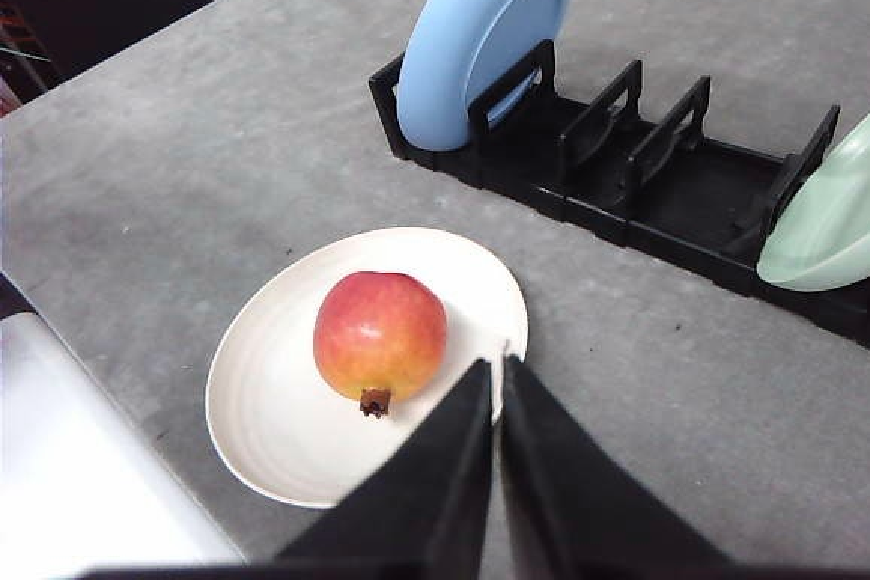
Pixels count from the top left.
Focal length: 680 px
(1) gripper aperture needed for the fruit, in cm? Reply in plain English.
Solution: The physical width of the fruit comes out to 7.9 cm.
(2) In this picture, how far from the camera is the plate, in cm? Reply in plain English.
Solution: Measured from the camera, the plate is 43.7 cm away.
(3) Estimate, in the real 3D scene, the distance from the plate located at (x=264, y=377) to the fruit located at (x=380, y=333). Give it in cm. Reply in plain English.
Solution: The distance separating the plate and the fruit is roughly 10.5 cm.
